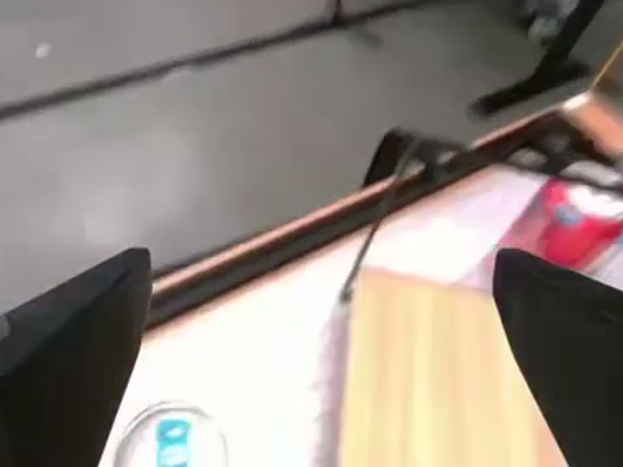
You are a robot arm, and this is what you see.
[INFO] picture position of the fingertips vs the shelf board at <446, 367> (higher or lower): Higher
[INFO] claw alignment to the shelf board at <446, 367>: Right: 11 cm / down: 20 cm
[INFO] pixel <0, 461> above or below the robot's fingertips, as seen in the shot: Below
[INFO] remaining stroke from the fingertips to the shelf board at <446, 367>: 21 cm
